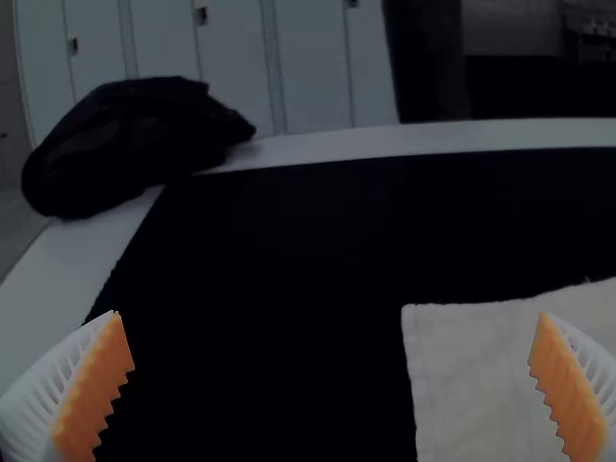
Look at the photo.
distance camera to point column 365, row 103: 140 inches
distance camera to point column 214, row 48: 129 inches
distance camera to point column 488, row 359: 16 inches
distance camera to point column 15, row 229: 112 inches
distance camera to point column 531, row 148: 35 inches
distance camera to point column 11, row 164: 140 inches
